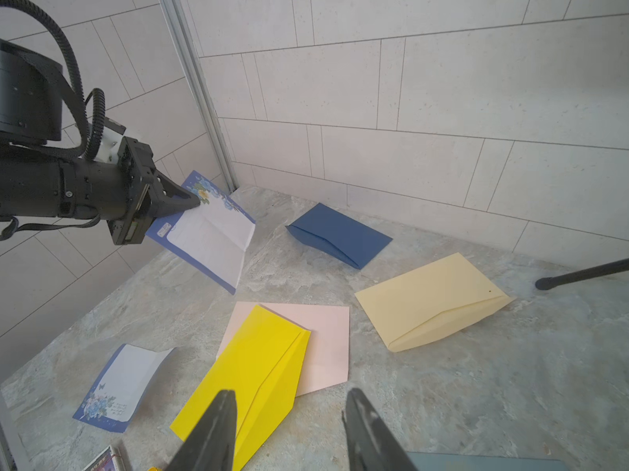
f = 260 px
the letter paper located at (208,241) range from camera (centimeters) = 31.8
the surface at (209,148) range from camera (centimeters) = 78.6
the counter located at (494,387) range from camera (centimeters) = 37.5
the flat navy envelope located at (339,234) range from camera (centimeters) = 62.6
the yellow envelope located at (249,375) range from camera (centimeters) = 40.4
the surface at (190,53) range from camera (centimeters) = 65.2
